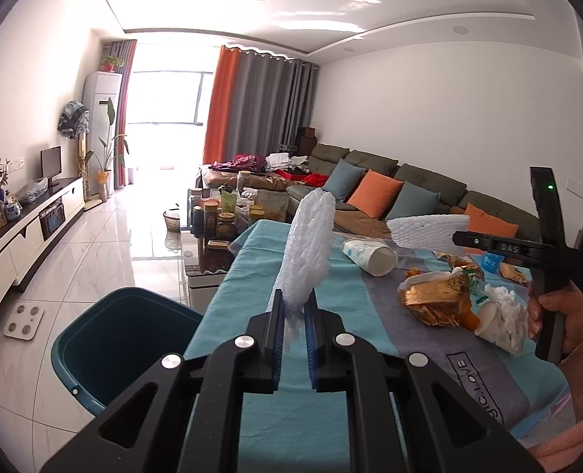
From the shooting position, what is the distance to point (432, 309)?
279 millimetres

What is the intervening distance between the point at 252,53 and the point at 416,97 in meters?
2.42

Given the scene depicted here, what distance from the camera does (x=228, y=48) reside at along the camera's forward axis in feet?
8.20

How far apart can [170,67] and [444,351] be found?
158.13 inches

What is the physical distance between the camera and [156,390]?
51 mm

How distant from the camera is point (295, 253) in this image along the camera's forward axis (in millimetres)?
112

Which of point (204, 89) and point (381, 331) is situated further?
point (204, 89)

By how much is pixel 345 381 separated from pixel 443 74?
2.45 meters

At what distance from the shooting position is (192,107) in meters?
3.03

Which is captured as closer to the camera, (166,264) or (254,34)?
(166,264)

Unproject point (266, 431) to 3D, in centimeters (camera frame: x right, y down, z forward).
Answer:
(-2.0, 14.8, 13.3)

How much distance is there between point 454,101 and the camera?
4.602 ft

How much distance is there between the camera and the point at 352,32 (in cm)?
188.0

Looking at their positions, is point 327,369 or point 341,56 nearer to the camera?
point 327,369

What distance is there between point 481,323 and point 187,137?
160.66 inches

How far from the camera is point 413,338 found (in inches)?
9.76

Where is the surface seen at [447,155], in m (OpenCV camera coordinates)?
(1.292, -0.670, 1.563)

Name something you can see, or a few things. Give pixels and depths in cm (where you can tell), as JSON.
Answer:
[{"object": "dark teal bin", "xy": [116, 344], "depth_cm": 23.9}, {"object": "tipped paper cup", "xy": [371, 257], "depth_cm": 37.4}, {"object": "white foam net sleeve", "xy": [309, 251]}]
